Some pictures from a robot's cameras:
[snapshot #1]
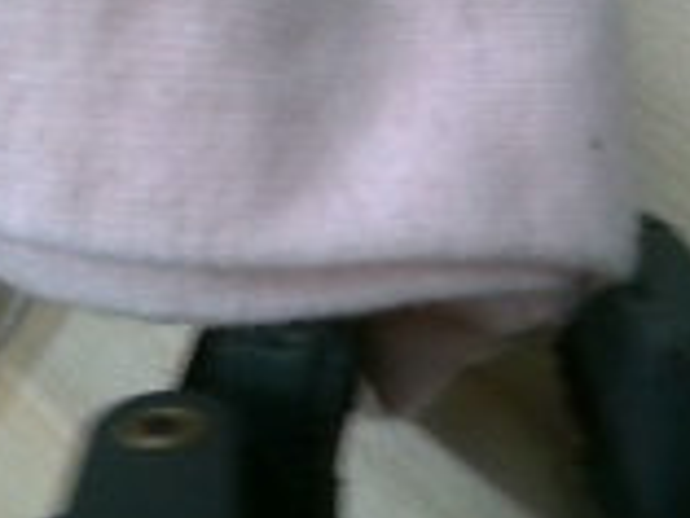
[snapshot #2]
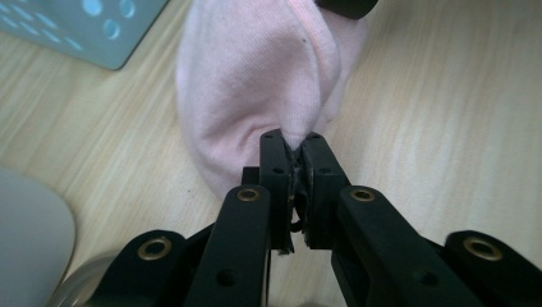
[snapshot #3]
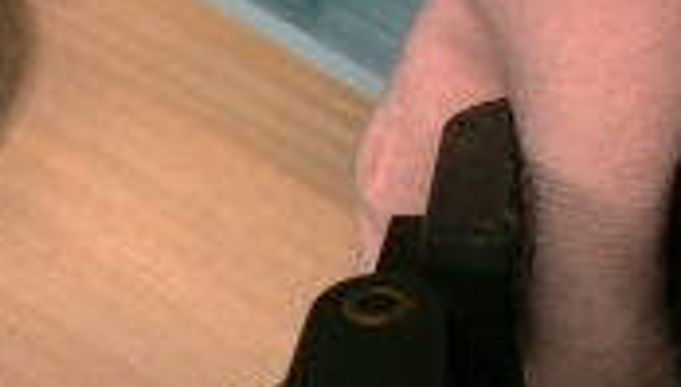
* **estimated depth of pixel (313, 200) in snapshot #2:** 0.078 m
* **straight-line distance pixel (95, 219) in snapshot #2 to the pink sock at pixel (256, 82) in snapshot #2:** 0.105 m
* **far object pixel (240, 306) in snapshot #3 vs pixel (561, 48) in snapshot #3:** pixel (240, 306) in snapshot #3
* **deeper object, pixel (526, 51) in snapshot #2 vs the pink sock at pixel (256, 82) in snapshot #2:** pixel (526, 51) in snapshot #2
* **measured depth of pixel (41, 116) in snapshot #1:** 0.066 m
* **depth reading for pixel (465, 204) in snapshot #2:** 0.123 m
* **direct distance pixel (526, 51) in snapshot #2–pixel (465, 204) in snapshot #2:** 0.092 m
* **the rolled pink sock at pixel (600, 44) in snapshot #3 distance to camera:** 0.089 m
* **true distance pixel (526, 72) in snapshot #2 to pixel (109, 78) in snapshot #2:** 0.224 m
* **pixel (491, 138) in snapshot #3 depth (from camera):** 0.095 m
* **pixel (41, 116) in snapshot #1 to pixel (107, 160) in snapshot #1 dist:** 0.005 m
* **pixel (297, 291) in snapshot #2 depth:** 0.116 m
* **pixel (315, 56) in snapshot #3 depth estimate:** 0.192 m
